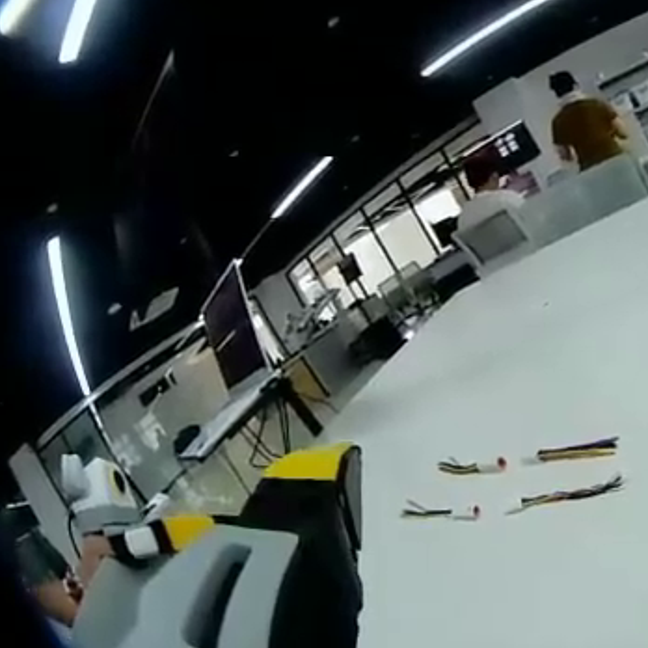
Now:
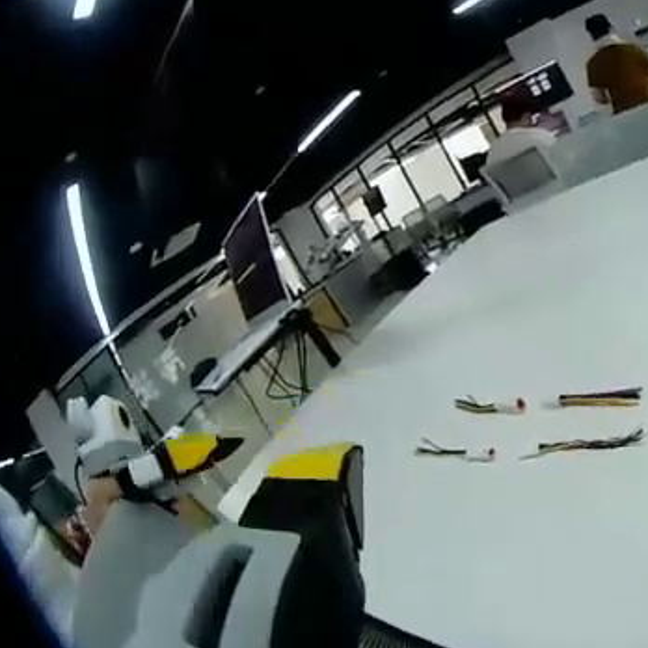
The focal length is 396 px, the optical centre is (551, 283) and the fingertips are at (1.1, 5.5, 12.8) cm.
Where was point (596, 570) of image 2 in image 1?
[586, 612]
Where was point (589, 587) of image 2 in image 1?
[580, 628]
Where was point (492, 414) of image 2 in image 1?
[474, 473]
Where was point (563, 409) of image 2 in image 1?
[543, 464]
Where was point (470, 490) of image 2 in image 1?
[457, 547]
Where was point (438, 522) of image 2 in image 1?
[428, 579]
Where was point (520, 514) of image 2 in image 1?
[508, 566]
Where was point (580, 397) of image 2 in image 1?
[558, 451]
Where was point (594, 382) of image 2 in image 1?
[572, 436]
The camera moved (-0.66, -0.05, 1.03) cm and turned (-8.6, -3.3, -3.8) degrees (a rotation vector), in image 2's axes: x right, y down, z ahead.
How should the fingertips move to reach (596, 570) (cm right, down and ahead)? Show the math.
Same point in image 1: (586, 612)
Lens distortion: too large to triangulate
Depth ≈ 16.3 cm
Right of the camera ≈ 2.3 cm
Down from the camera ≈ 14.7 cm
Offset = (right, down, depth) − fingertips = (2.3, 14.7, 16.3) − (1.1, 5.5, 12.8) = (1.2, 9.2, 3.5) cm
Would the fingertips close on that exact spot? no
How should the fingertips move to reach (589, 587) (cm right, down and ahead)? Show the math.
Same point in image 1: (580, 628)
Lens distortion: too large to triangulate
Depth ≈ 15.5 cm
Right of the camera ≈ 1.9 cm
Down from the camera ≈ 15.3 cm
Offset = (right, down, depth) − fingertips = (1.9, 15.3, 15.5) − (1.1, 5.5, 12.8) = (0.8, 9.8, 2.7) cm
Would the fingertips close on that exact spot? no
